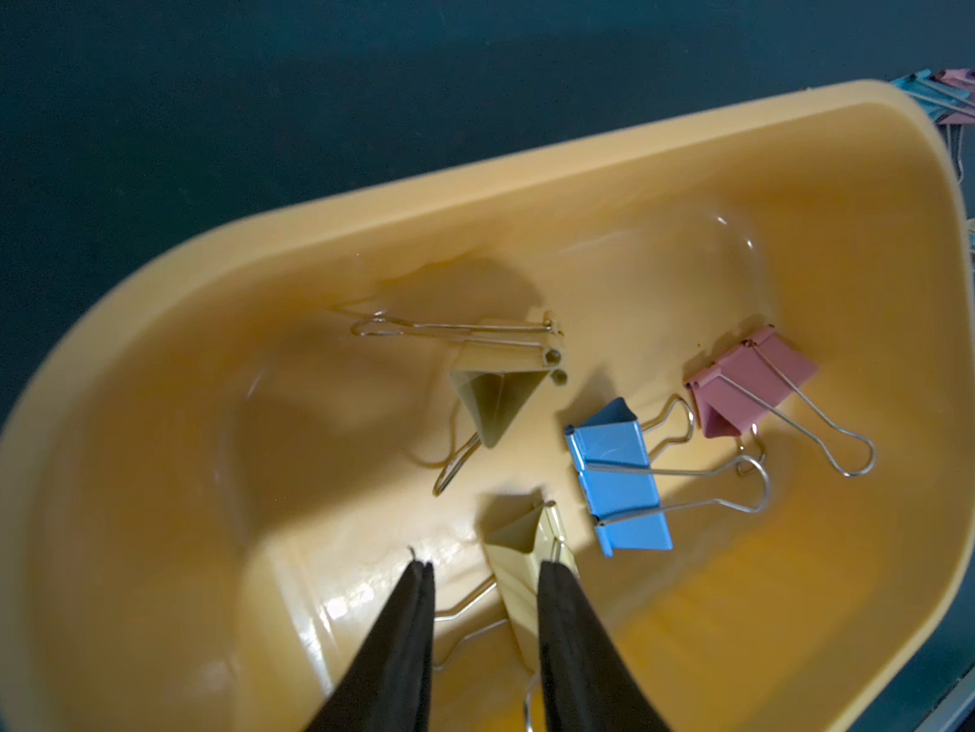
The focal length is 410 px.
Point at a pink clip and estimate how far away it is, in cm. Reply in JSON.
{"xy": [728, 410], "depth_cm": 16.6}
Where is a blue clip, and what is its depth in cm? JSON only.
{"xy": [939, 100], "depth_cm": 21.7}
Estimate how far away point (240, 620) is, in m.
0.11
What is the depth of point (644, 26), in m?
0.16
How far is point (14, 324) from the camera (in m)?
0.10
